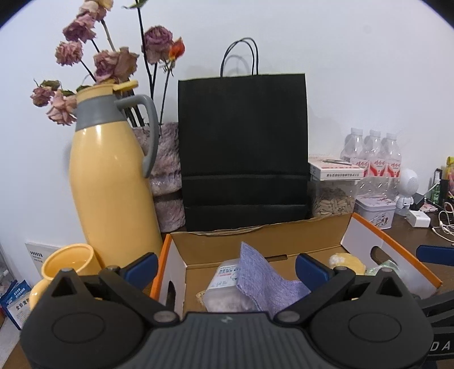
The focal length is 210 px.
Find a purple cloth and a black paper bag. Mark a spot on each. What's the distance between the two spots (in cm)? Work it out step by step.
Purple cloth: at (263, 278), depth ~ 23.4 cm
Black paper bag: at (243, 148), depth ~ 39.5 cm
Offset across the image ~ 19.6 cm
Depth offset = 39.5 - 23.4 = 16.1 cm
Straight-line distance = sqrt(offset across the image**2 + depth offset**2) = sqrt(19.6**2 + 16.1**2) = 25.4 cm
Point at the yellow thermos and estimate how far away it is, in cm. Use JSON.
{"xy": [111, 181], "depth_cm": 26.6}
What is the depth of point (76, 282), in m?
0.068
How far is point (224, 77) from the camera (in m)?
0.356
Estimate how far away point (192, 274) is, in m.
0.323
